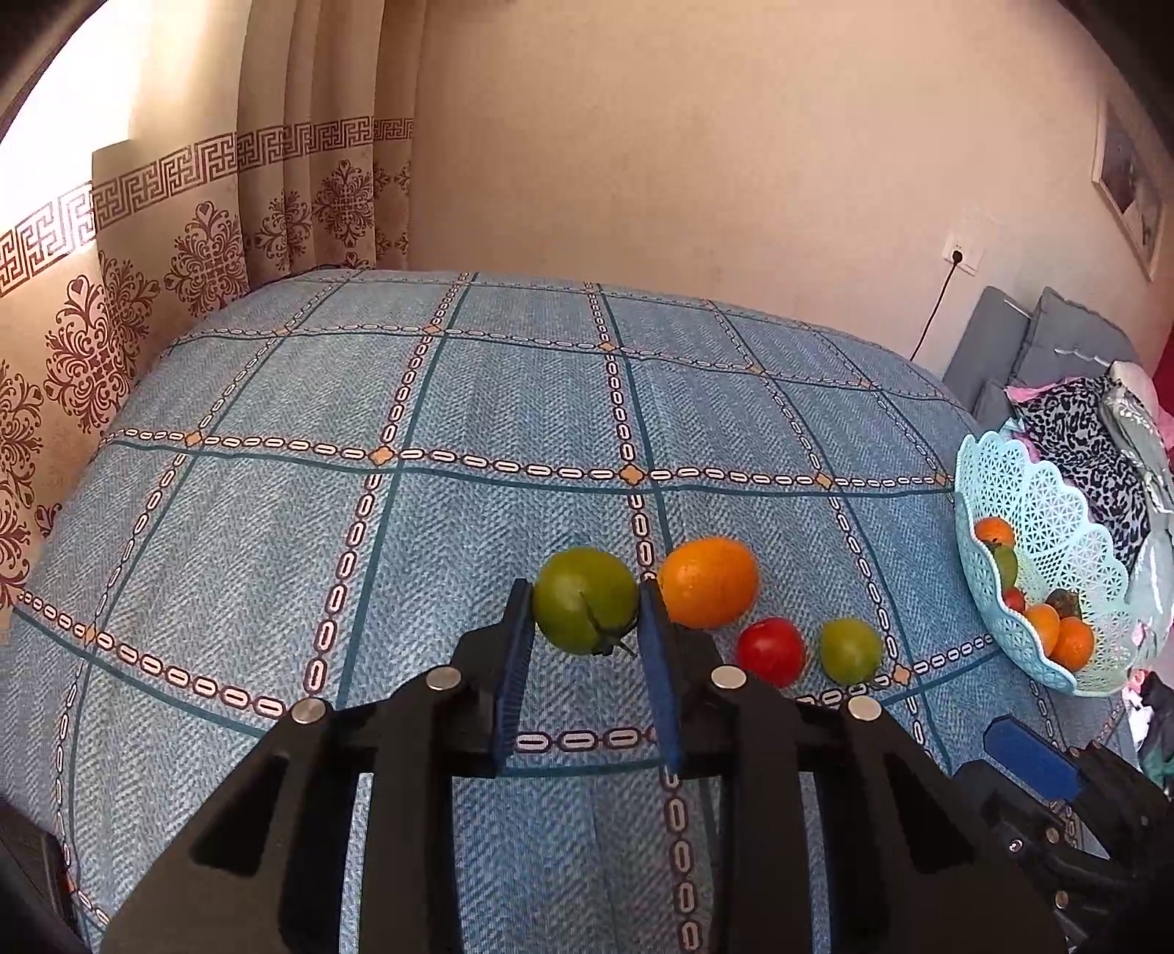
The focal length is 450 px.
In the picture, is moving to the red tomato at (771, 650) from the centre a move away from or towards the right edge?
towards
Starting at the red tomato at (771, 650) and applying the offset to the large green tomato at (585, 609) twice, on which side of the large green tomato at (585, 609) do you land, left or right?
left
